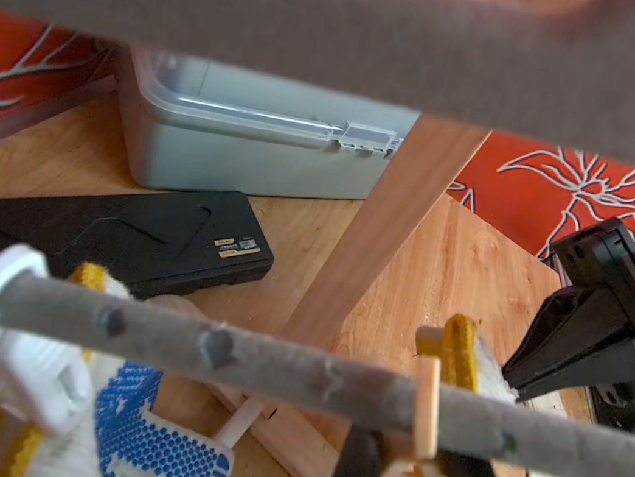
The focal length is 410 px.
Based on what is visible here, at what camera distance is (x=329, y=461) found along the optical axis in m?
0.348

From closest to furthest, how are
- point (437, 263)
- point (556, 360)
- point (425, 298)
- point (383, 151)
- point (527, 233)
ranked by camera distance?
point (556, 360), point (383, 151), point (425, 298), point (437, 263), point (527, 233)

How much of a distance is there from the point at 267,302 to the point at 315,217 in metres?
0.136

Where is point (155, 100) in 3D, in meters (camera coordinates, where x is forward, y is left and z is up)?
(0.343, 0.121, 0.102)

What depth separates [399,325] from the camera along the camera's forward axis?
471mm

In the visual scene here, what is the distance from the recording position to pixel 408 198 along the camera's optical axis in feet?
0.614

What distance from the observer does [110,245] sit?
354 mm

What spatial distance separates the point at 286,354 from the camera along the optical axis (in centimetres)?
9.4

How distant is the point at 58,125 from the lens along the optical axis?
1.413 ft

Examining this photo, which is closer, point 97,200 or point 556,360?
point 556,360

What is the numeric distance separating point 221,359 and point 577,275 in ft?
0.740

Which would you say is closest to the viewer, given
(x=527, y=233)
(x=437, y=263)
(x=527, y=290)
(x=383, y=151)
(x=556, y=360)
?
(x=556, y=360)

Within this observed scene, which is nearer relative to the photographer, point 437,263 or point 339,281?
point 339,281

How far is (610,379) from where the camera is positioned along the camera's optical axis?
0.687ft

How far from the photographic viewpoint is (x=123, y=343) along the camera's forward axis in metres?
0.099

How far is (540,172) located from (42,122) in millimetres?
703

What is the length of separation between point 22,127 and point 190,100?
18.3 centimetres

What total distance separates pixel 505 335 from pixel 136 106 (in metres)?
0.499

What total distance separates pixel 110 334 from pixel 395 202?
12.7cm

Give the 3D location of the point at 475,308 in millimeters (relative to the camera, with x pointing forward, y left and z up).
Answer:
(548, -222, -92)

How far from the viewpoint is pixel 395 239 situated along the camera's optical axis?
0.203 meters

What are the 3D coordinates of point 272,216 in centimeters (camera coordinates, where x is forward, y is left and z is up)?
(48.2, 4.5, 2.5)

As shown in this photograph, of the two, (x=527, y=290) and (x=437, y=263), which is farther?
(x=527, y=290)
